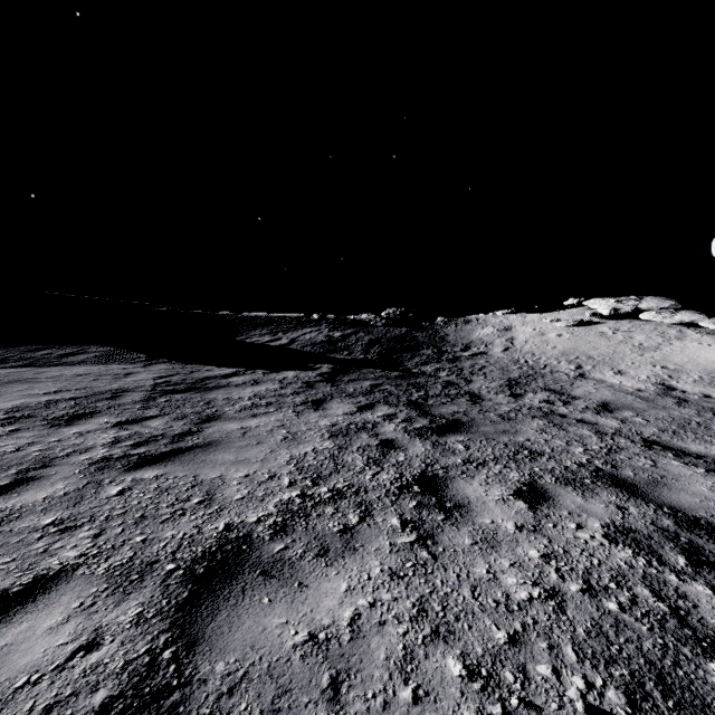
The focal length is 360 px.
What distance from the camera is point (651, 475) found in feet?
13.7

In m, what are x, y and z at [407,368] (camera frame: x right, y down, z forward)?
(1.69, 0.36, 12.15)

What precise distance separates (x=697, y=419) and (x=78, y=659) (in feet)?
30.1

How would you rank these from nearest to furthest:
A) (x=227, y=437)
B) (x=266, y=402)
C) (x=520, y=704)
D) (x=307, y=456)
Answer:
(x=520, y=704), (x=307, y=456), (x=227, y=437), (x=266, y=402)

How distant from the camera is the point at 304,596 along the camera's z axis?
2.15 meters

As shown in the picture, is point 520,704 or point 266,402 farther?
point 266,402

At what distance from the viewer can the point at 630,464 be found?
14.9 feet

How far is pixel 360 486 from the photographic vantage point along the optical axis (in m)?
3.69

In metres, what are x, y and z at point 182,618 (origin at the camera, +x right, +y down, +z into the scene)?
(-0.95, 1.42, 1.95)

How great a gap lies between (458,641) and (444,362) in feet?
37.8

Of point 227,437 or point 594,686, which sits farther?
point 227,437

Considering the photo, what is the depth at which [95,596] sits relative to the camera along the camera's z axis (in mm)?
2102

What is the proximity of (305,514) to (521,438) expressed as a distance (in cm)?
384

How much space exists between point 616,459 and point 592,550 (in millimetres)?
2587

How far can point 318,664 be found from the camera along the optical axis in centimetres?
171

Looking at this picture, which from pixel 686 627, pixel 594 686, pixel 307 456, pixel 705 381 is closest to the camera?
pixel 594 686

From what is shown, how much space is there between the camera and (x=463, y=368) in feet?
39.7

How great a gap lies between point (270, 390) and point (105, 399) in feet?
10.6

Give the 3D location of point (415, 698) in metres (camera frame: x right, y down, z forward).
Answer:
(0.25, 1.49, 1.56)

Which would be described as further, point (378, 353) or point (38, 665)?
point (378, 353)

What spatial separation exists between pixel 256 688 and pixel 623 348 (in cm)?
1480

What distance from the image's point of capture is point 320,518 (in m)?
3.04

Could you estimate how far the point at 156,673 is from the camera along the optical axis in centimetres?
163
